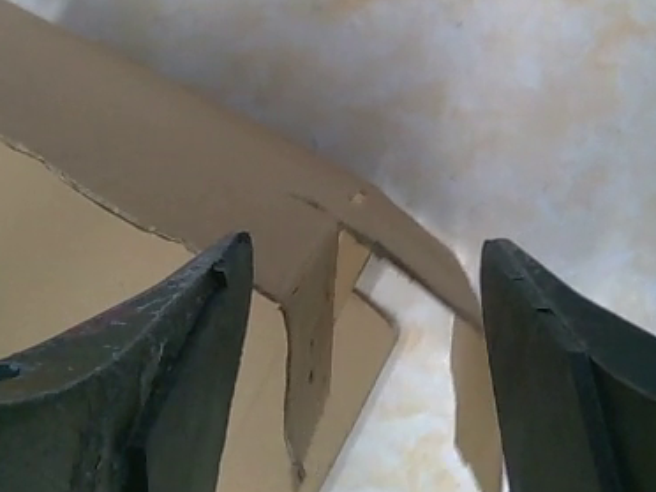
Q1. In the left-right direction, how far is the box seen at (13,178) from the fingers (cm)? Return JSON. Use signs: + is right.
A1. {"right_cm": -22.2}

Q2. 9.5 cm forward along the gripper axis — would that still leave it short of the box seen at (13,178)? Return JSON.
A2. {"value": true}

